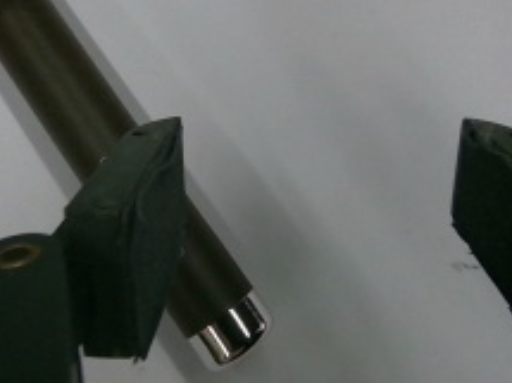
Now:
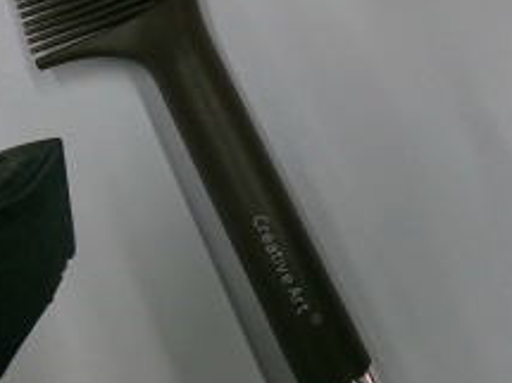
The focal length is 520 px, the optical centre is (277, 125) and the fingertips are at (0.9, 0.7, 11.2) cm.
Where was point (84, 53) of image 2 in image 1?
out of view
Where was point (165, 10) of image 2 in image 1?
out of view
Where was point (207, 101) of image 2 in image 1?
[39, 48]
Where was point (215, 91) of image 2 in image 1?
[47, 37]
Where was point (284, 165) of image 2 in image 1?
[146, 109]
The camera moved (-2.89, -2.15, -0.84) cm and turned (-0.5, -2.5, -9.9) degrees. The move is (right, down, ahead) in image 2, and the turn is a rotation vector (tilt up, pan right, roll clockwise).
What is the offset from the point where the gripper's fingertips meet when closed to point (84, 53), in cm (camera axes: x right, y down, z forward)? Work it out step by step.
Match in image 1: out of view, so can't triangulate
Depth by eye ≈ 13.7 cm
Right of the camera = (x - centre x) × depth / focal length = (84 - 277) × 13.7 / 520 = -5.1 cm
Down from the camera = (y - centre y) × depth / focal length = (53 - 125) × 13.7 / 520 = -1.9 cm
Offset = (right, down, depth) - fingertips = (-5.1, -1.9, 13.7) - (0.9, 0.7, 11.2) = (-6.0, -2.6, 2.5) cm
Between the fingers? no
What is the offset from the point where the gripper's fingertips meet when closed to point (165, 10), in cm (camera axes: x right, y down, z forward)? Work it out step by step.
Match in image 1: out of view, so can't triangulate
Depth by eye ≈ 13.8 cm
Right of the camera = (x - centre x) × depth / focal length = (165 - 277) × 13.8 / 520 = -3.0 cm
Down from the camera = (y - centre y) × depth / focal length = (10 - 125) × 13.8 / 520 = -3.1 cm
Offset = (right, down, depth) - fingertips = (-3.0, -3.1, 13.8) - (0.9, 0.7, 11.2) = (-3.9, -3.8, 2.6) cm
Between the fingers? no
